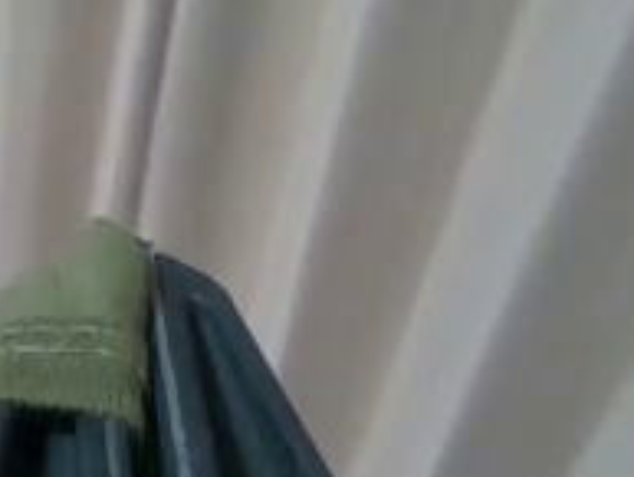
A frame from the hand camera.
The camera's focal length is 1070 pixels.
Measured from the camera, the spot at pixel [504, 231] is 90.8 cm away.
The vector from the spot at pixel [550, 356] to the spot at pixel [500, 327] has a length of 4.5 cm.
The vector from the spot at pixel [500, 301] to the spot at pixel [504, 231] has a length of 6.1 cm.
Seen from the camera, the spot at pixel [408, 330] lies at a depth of 98.4 cm.
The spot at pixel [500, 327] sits 94.0 cm from the camera.
